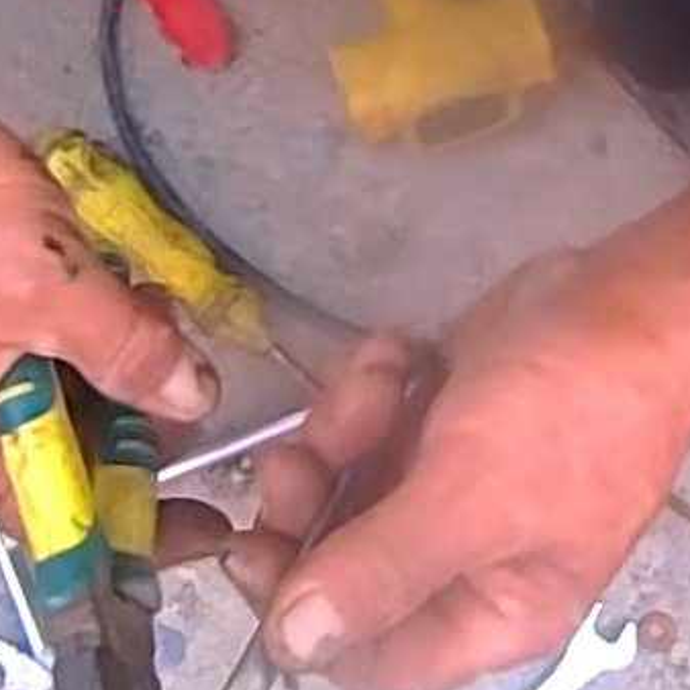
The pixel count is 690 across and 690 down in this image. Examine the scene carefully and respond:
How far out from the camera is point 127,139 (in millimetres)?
505

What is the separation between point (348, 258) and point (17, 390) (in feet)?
0.728

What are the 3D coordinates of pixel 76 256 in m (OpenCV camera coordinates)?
(-0.064, -0.021, 0.291)

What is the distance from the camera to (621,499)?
0.277 metres

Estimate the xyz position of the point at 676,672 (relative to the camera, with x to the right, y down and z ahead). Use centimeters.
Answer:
(12.9, 12.7, 47.1)

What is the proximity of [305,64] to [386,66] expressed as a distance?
5.8 centimetres

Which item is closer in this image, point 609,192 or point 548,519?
point 548,519

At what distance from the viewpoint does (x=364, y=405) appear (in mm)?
303

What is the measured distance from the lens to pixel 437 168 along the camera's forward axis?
0.508 m

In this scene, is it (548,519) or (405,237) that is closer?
(548,519)

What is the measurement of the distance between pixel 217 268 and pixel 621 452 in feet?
0.766

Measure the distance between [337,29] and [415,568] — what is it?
30.8cm

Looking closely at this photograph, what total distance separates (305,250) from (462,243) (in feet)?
0.215

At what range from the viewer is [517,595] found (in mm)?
284

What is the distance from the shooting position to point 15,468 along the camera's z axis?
292mm

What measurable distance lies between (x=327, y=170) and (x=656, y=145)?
0.141m

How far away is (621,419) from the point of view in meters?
0.272

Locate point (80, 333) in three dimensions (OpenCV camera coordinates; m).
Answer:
(-0.064, -0.003, 0.296)

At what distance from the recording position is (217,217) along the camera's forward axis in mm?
499

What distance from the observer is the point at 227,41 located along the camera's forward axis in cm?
51.2
